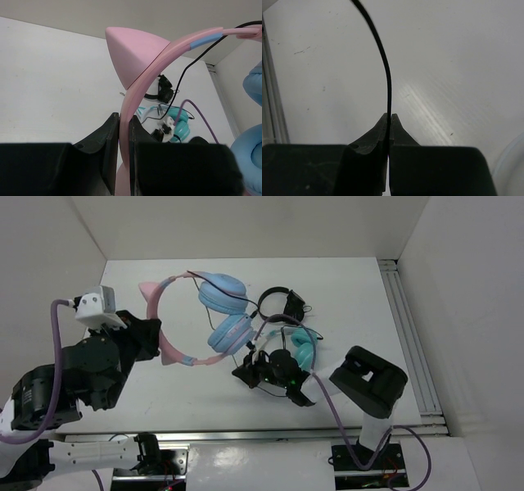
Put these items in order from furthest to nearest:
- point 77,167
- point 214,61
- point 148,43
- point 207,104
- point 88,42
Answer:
point 214,61 → point 207,104 → point 88,42 → point 148,43 → point 77,167

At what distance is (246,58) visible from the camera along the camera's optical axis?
843mm

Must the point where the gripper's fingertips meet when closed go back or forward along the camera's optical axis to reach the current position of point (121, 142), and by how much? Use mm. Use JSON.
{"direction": "back", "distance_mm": 24}

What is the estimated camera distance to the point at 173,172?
31 millimetres

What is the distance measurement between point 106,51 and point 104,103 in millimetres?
281

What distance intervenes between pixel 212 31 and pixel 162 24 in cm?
70.4

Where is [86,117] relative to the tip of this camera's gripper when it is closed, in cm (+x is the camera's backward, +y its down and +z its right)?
(-41.9, 4.8, -15.2)

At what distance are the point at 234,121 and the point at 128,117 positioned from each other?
0.904 meters

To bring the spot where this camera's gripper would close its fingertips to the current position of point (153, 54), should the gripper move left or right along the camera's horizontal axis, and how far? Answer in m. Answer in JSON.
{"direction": "right", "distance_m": 0.022}

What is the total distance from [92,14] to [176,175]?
2.470 feet

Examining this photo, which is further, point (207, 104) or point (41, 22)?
point (207, 104)

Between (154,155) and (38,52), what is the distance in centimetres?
72.5

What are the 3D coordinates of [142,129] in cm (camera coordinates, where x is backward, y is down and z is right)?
(-10.4, 2.0, 0.7)

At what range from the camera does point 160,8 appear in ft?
2.166

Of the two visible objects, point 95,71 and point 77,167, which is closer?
point 77,167

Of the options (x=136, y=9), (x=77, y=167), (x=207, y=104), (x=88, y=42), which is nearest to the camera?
(x=77, y=167)

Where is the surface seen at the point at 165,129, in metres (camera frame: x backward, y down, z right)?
(-0.414, 0.078, 0.090)

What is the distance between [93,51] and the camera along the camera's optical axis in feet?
2.395

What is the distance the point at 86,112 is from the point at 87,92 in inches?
3.45

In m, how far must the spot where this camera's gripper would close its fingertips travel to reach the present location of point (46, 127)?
0.450

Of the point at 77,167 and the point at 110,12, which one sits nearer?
the point at 77,167

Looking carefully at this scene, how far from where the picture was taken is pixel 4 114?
1.589 feet

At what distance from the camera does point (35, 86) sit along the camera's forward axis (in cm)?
56.0

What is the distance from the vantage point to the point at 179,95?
0.778 metres

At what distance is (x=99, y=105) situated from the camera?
23.94 inches

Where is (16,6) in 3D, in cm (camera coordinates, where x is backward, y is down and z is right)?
(-61.6, -36.0, -44.3)

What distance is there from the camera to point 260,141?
0.519 feet
